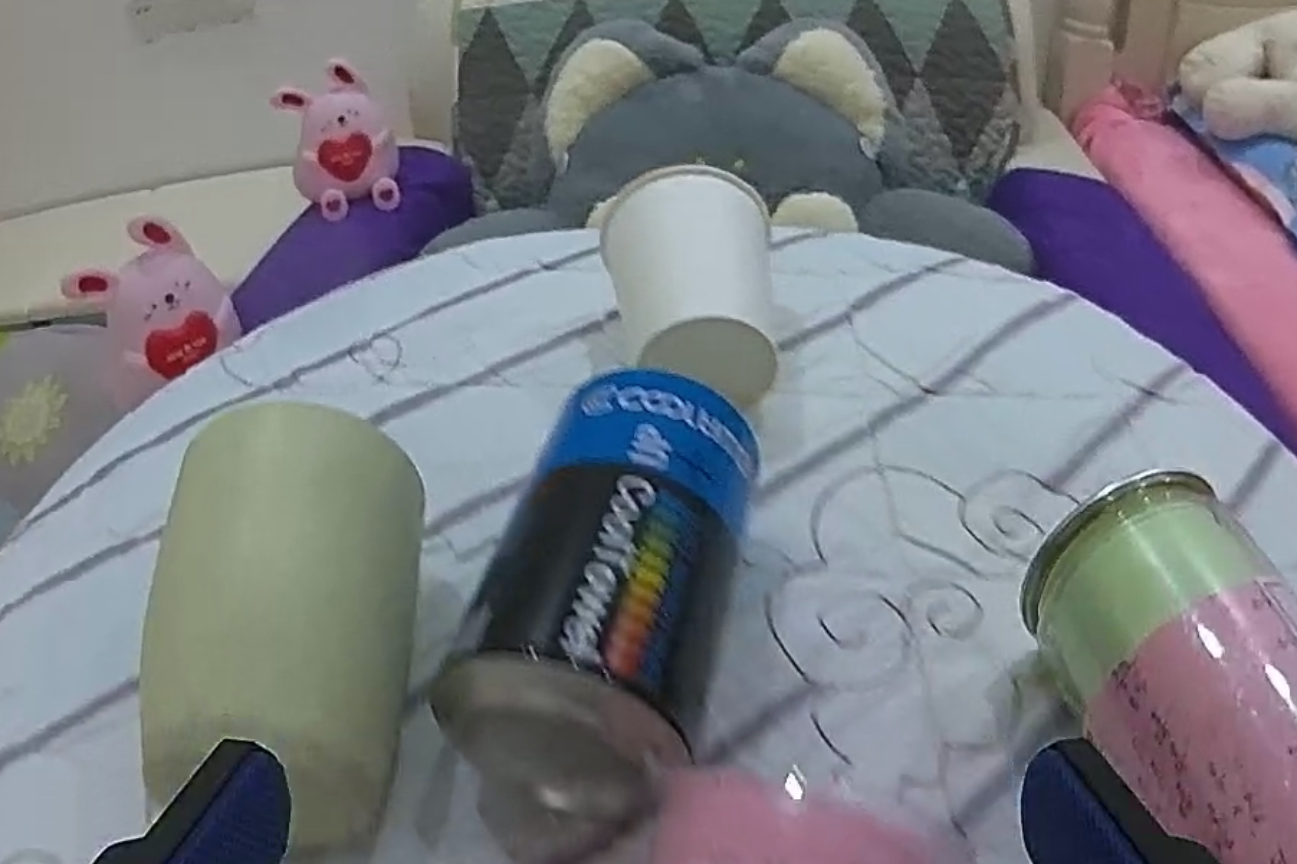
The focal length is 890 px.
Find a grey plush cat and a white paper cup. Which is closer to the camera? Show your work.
Grey plush cat: at (713, 122), depth ≈ 82.5 cm
White paper cup: at (692, 281), depth ≈ 30.8 cm
Depths: 30.8 < 82.5
Closer: white paper cup
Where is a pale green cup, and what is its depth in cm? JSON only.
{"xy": [282, 597], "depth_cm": 19.6}
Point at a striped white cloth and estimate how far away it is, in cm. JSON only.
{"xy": [958, 439], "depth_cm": 31.4}
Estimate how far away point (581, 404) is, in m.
0.251
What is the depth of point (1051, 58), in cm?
100.6
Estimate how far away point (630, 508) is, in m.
0.213
